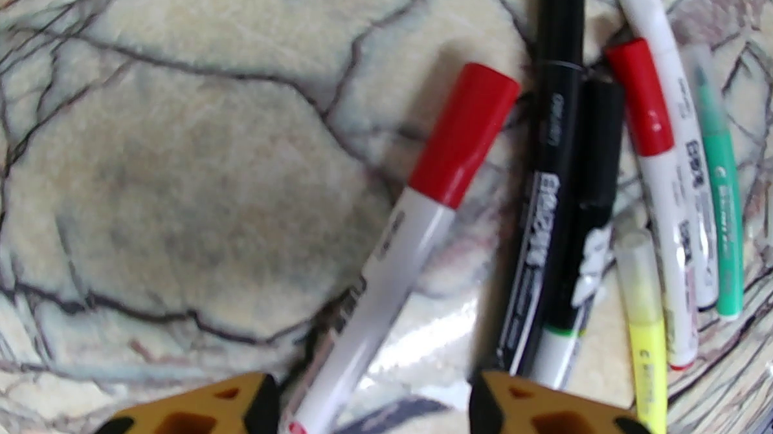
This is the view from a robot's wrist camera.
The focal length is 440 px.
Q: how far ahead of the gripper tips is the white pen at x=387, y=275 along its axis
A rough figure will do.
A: ~3cm
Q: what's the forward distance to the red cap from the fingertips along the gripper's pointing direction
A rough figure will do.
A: ~4cm
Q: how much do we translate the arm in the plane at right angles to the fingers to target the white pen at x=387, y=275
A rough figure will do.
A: Right: 1cm, up: 1cm
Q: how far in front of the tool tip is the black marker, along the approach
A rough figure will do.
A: ~4cm
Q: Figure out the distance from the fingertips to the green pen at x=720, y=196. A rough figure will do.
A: ~16cm
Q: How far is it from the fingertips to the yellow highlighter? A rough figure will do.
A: ~11cm
